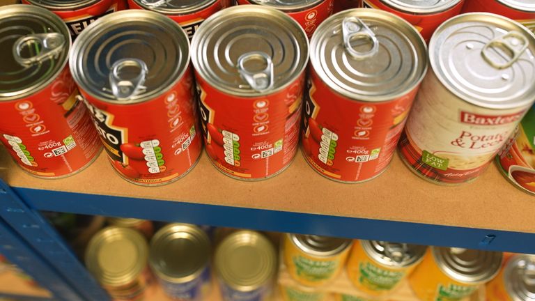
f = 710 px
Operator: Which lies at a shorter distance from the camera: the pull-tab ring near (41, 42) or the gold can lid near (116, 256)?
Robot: the pull-tab ring
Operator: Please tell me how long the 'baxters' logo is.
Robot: 0.040 m
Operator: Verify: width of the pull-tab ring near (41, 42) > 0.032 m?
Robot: no
